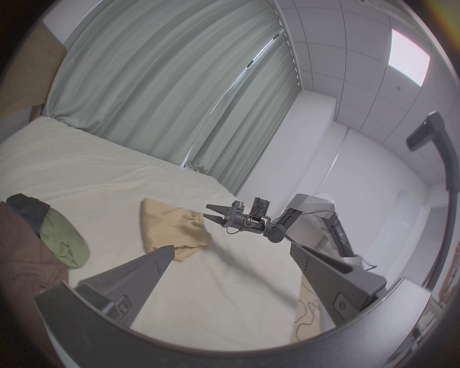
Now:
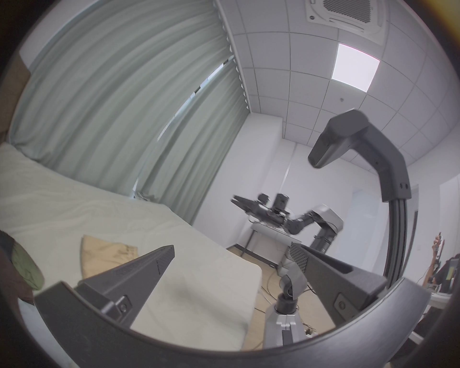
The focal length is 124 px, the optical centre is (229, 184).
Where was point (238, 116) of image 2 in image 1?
[289, 92]
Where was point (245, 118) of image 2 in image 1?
[296, 95]
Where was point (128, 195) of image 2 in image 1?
[180, 164]
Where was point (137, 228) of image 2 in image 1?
[194, 196]
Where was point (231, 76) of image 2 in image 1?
[283, 50]
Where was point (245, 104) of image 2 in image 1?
[297, 80]
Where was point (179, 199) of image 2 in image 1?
[227, 172]
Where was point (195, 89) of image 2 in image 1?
[248, 63]
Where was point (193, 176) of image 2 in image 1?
[243, 151]
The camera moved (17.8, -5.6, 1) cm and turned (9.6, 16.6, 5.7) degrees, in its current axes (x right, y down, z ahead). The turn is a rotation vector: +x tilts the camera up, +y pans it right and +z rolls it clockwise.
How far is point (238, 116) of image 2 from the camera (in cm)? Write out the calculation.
Same point in image 1: (289, 92)
Lens distortion: too large to triangulate
Depth by eye ≈ 239.6 cm
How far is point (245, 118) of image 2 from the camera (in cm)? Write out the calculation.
Same point in image 1: (296, 95)
Lens distortion: too large to triangulate
Depth by eye ≈ 268.4 cm
